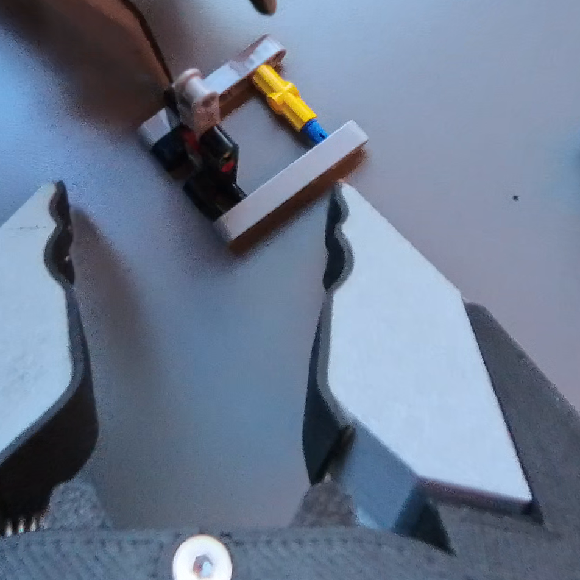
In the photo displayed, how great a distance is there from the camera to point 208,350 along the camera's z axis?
145mm

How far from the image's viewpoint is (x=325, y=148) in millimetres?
151

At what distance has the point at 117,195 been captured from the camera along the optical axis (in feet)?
0.481

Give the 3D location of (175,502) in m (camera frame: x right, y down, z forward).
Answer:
(-0.033, 0.057, 0.140)

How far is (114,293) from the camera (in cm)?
14.3

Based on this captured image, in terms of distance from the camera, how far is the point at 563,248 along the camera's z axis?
0.536 feet

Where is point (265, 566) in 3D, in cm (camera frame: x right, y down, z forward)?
(-0.3, 2.7, 5.4)

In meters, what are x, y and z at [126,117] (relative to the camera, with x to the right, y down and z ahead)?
(-0.055, -0.058, 0.150)

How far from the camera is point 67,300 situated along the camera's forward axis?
0.086m

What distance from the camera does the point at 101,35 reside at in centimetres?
12.6

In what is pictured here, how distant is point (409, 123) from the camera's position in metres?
0.162

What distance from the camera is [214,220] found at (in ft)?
0.482
